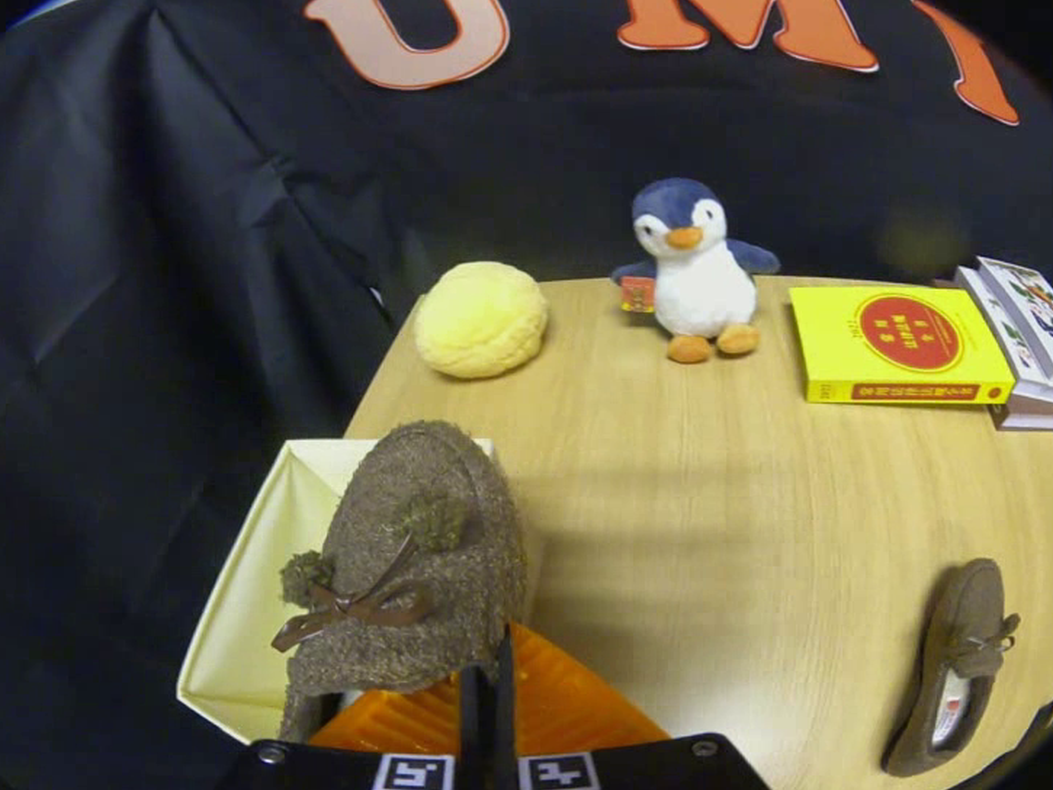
The yellow bun-shaped cushion at 480,323 — how wide is it in reality? About 6.3 inches.
How far does the plush penguin at 699,267 lie from the point of view of this shot? About 17.7 inches.
